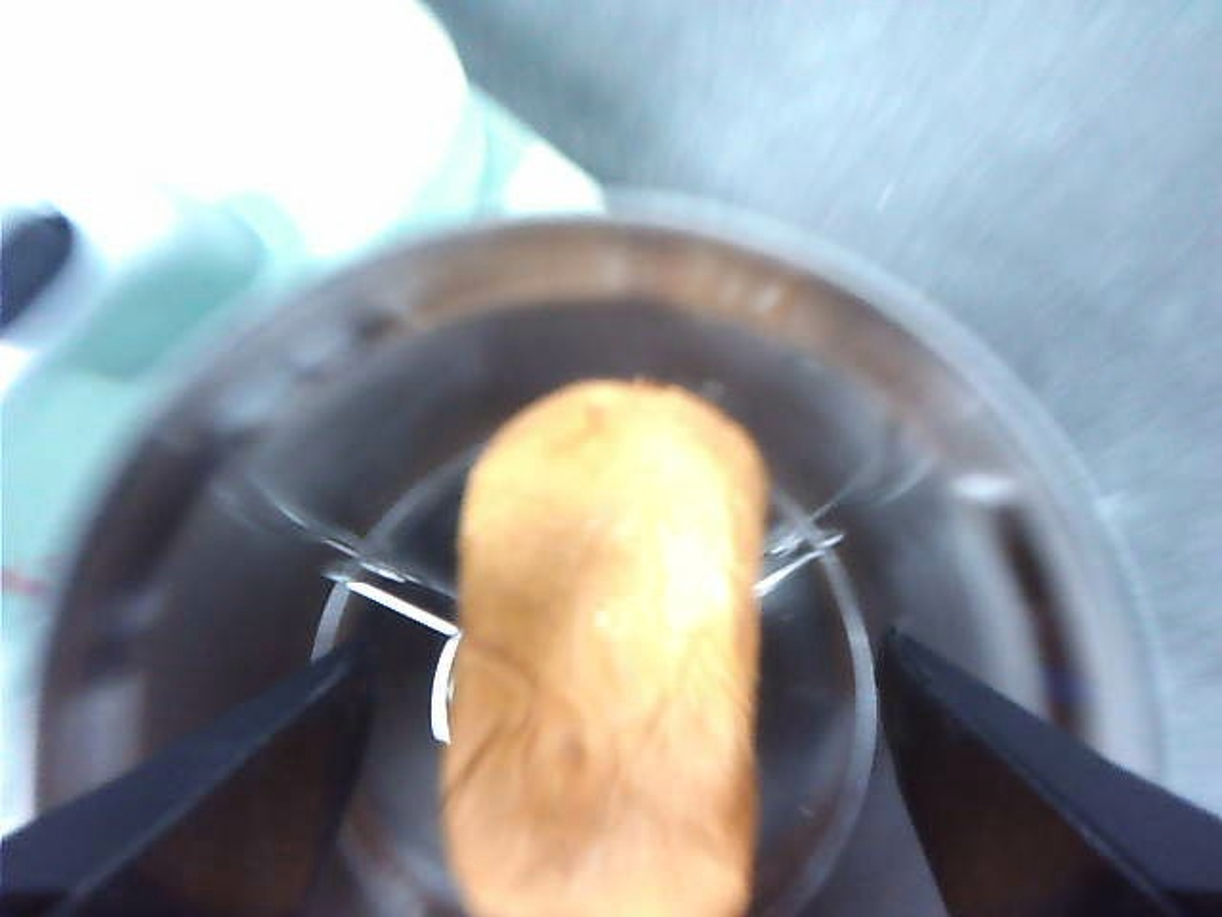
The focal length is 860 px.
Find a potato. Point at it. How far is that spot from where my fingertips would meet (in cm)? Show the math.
Where the fingertips would meet: pixel (633, 662), depth ≈ 12.3 cm
Potato: pixel (600, 763), depth ≈ 11.9 cm
Forward = object depth − fingertip depth = 11.9 − 12.3 = -0.4 cm
Right of the fingertips ≈ -0.5 cm
Down from the fingertips ≈ 1.3 cm
Distance = √(forward² + right² + down²) = √((-0.4)² + (-0.5)² + 1.3²) = 1.4 cm
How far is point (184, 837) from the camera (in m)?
0.078
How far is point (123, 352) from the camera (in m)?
0.155
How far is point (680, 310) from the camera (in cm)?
12.9
